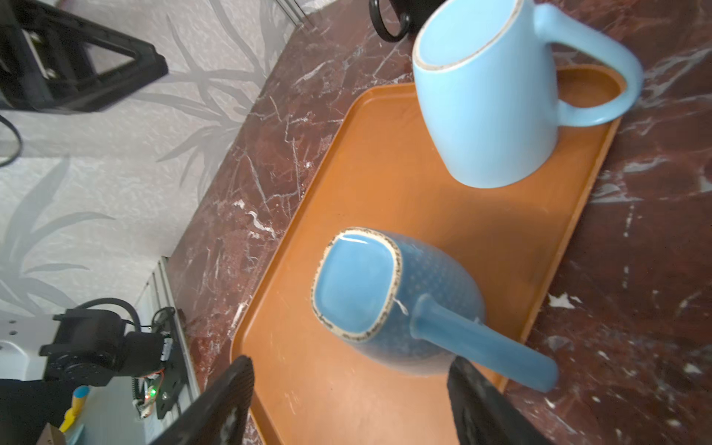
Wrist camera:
If you start at the black mug at (416, 16) and move toward the orange tray at (327, 396) in the picture, do you go down or up? Answer: Down.
What's the sideways direction that gets the gripper clear of the black mug at (416, 16)? Answer: Left.
To bring the black mug at (416, 16) over to the plain light blue mug at (396, 299), does the robot need to move it down or up in the image? Answer: Down.
As pictured, is the plain light blue mug at (396, 299) to the right or the left of the gripper fingers? Answer: Right.
From the camera's view, does the gripper sit left or right of the orange tray at (327, 396)? Answer: Right.
